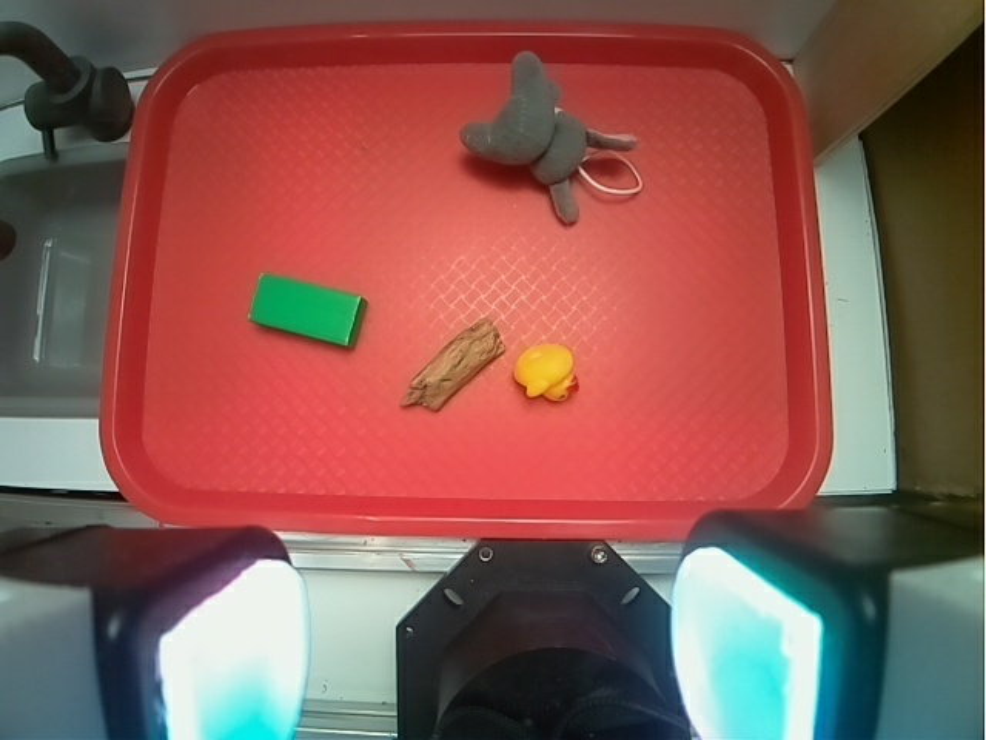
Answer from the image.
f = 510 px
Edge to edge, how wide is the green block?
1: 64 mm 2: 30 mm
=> 2
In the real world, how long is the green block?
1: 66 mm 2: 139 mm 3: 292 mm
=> 1
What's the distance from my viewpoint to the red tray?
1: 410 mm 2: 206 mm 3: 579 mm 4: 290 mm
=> 4
